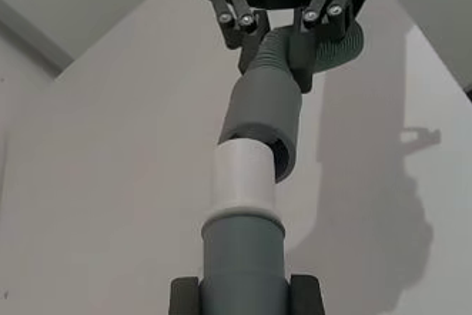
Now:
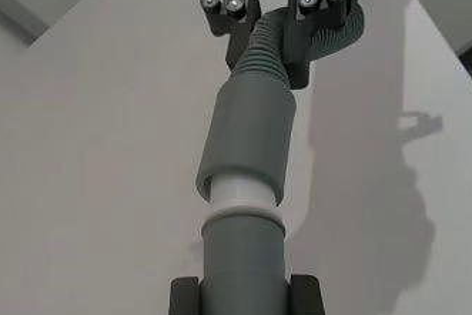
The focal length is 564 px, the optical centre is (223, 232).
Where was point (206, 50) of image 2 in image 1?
[222, 77]
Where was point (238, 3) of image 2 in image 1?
[250, 19]
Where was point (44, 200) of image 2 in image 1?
[68, 217]
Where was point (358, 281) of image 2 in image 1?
[361, 282]
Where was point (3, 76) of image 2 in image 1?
[31, 105]
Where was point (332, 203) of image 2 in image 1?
[338, 212]
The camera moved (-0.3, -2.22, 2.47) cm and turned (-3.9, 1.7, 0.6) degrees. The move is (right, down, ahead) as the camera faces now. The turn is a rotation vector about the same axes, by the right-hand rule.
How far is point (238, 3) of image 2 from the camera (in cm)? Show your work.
Match in image 1: (250, 19)
Lens distortion: small
Without the rotation = (250, 19) rotated by (3.9, -1.7, -0.6) degrees = (231, -26)
Disparity in y = -26 - 3 = -29 px
Pixels from centre = -26 - 232 = -258 px
Depth = (focal length * move down - pixels from centre * move ahead) / disparity = (564 * (-2.22) - (-258) * 2.47) / (-29) = (-1252.08 - (-637.26)) / (-29) = -614.82 / (-29) = 21.2 cm
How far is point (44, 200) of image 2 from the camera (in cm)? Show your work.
Match in image 1: (68, 217)
Lens distortion: small
Without the rotation = (68, 217) rotated by (3.9, -1.7, -0.6) degrees = (49, 180)
Disparity in y = 180 - 200 = -20 px
Pixels from centre = 180 - 232 = -52 px
Depth = (focal length * move down - pixels from centre * move ahead) / disparity = (564 * (-2.22) - (-52) * 2.47) / (-20) = (-1252.08 - (-128.44)) / (-20) = -1123.64 / (-20) = 56.2 cm
